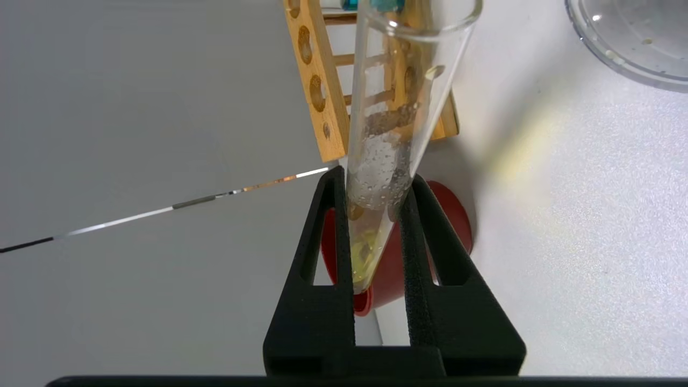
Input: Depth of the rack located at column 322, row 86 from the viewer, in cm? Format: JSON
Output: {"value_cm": 21.3}
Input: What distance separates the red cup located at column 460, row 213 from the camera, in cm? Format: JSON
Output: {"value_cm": 24.5}
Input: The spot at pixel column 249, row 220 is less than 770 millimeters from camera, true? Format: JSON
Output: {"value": true}
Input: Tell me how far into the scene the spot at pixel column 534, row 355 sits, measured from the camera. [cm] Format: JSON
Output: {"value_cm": 22.4}
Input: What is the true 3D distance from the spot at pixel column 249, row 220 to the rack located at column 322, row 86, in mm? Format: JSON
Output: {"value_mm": 230}
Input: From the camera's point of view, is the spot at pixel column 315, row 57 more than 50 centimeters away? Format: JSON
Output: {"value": false}
